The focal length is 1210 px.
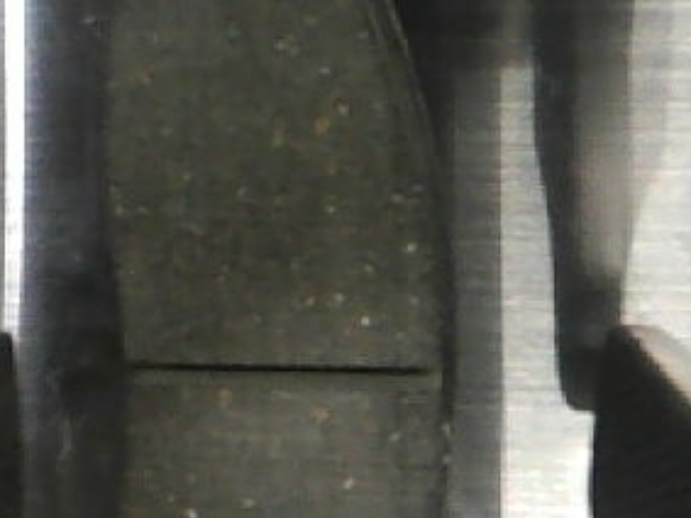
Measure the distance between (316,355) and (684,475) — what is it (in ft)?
0.13

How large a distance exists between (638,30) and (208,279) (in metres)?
0.05

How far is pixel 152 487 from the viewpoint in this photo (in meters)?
0.13

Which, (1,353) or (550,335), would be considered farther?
(550,335)

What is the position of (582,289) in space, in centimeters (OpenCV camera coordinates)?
(2.6, 0.3, 13.4)

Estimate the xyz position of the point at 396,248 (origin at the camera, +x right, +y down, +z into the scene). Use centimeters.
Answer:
(0.5, -0.1, 12.1)

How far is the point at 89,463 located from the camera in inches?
5.22

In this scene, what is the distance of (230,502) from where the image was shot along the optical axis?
0.416ft

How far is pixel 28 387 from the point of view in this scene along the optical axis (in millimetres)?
139

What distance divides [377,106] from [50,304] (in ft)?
0.15

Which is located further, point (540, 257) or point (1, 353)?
point (540, 257)

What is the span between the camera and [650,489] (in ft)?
0.35

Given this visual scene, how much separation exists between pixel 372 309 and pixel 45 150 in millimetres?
41

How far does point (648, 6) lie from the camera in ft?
0.41

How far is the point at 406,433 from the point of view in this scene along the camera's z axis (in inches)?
4.93

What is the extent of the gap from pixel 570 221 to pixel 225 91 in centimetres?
4.1

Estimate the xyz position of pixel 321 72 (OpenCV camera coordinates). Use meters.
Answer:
(-0.002, -0.018, 0.118)

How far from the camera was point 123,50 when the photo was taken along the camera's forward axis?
0.12m

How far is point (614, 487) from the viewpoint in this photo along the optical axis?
117 mm
